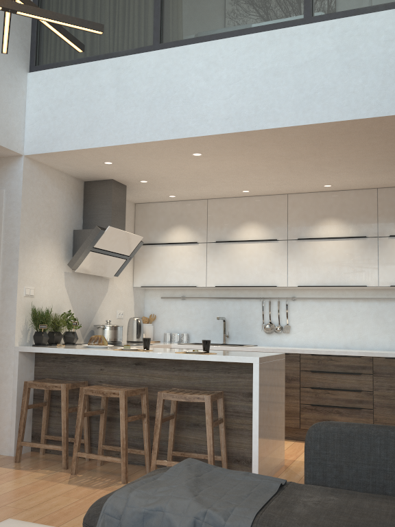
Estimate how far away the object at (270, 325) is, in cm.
639.0
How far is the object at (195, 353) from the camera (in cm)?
439.1
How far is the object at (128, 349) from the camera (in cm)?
460.0
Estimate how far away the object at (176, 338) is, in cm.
678.3
